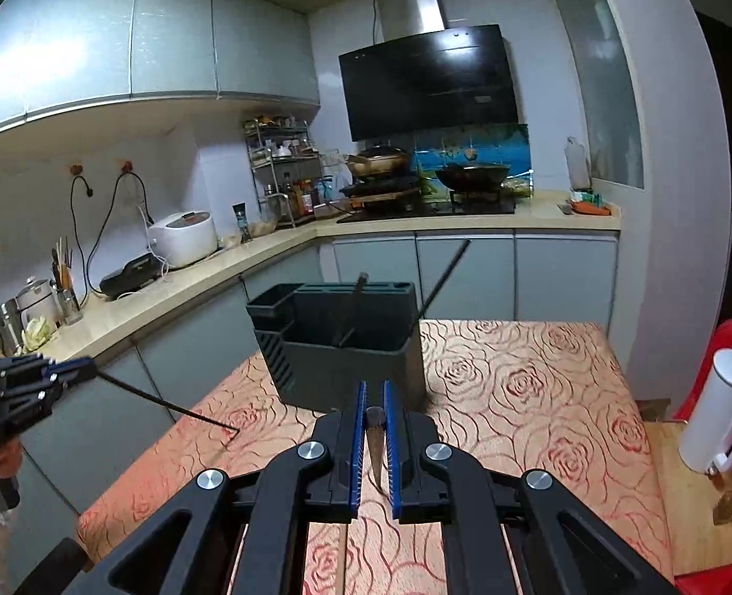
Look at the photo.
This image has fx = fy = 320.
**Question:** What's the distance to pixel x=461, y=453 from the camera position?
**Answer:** 3.0 inches

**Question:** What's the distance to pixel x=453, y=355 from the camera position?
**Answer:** 19.7 inches

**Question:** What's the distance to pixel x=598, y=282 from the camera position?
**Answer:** 36.0 inches

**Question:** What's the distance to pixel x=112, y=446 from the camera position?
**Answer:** 22.2 inches

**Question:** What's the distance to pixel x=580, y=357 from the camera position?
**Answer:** 16.4 inches

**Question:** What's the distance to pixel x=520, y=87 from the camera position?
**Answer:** 46.3 inches

